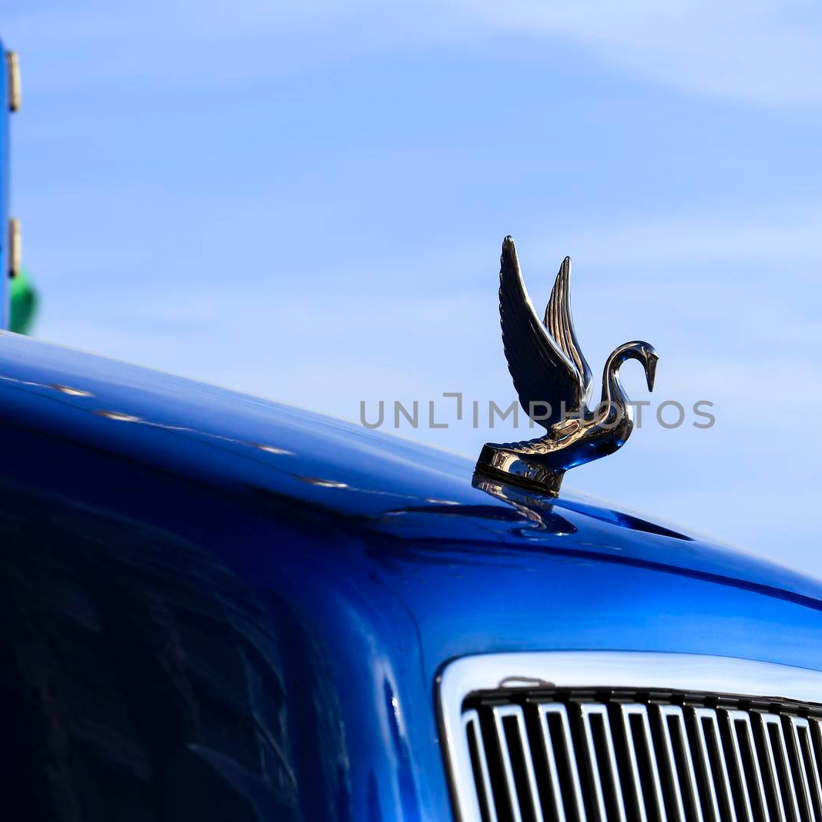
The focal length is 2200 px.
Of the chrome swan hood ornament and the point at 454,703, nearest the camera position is the point at 454,703.
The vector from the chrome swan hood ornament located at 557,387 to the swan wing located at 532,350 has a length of 0.03m.
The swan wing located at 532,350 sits 1.34m from the camera.
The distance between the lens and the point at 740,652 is 1.22m.
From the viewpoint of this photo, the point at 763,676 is 1.22m away.
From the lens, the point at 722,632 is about 1.22m away.
